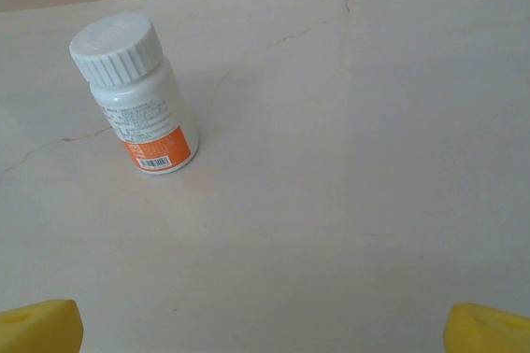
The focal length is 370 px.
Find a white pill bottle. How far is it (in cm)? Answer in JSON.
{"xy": [116, 52], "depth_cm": 16.4}
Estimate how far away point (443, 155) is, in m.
0.203
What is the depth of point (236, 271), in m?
0.178
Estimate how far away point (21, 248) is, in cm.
20.6
